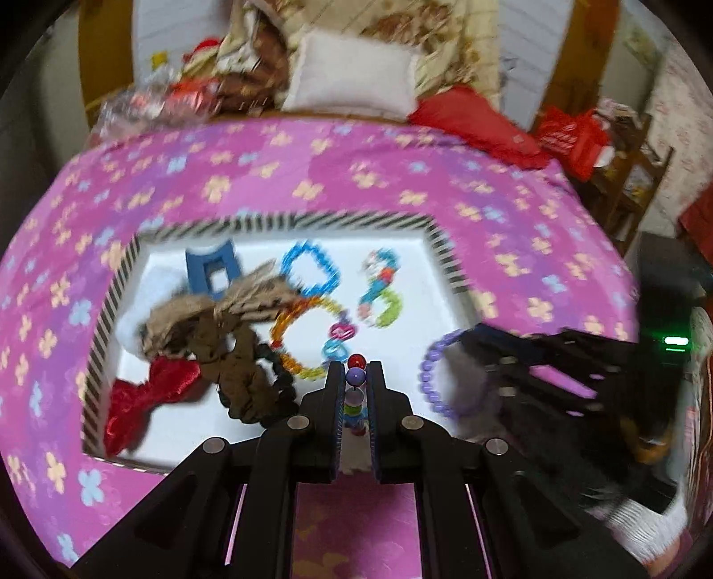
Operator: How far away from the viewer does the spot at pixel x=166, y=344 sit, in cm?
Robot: 15.9 centimeters from the camera.
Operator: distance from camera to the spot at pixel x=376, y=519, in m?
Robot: It's 0.147 meters away.
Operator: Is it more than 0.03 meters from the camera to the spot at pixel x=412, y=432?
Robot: yes
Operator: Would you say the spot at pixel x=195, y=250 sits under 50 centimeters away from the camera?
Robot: yes
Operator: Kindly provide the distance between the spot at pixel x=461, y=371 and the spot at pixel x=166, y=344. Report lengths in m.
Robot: About 0.238 meters apart.
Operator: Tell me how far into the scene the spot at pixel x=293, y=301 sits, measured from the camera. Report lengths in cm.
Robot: 22.6 centimeters, roughly.
